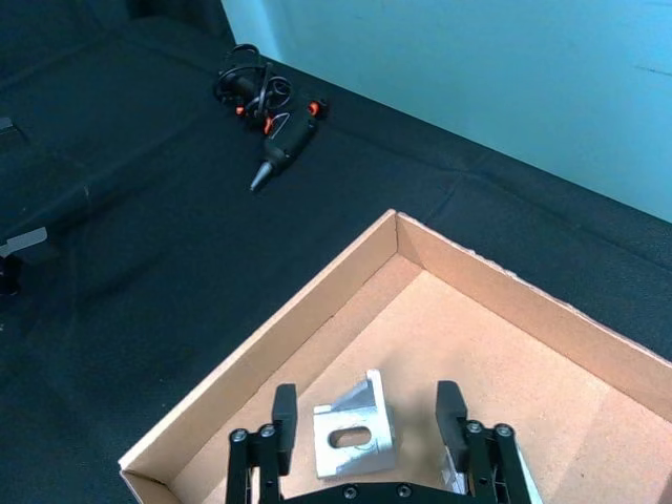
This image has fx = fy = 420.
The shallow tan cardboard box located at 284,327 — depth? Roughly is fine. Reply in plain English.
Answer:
In camera coordinates, the shallow tan cardboard box located at 284,327 has a depth of 23 centimetres.
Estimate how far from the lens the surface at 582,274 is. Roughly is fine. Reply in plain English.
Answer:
The camera is separated from the surface at 582,274 by 26 centimetres.
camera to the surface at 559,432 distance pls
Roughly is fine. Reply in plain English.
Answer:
Seen from the camera, the surface at 559,432 lies at a depth of 21 centimetres.
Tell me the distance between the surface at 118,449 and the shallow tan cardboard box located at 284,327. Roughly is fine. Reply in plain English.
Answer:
From the surface at 118,449 to the shallow tan cardboard box located at 284,327 it is 12 centimetres.
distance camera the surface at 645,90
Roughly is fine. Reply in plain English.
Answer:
The distance between the camera and the surface at 645,90 comes out to 47 centimetres.
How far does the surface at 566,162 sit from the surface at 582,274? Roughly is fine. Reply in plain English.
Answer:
From the surface at 582,274 to the surface at 566,162 it is 41 centimetres.
